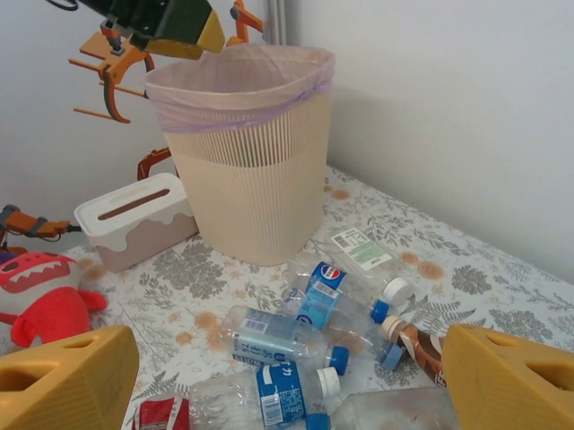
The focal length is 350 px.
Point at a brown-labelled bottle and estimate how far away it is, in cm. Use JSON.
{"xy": [423, 345], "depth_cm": 41.8}
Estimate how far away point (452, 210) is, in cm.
70.4
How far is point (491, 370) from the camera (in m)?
0.07
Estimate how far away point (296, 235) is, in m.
0.60
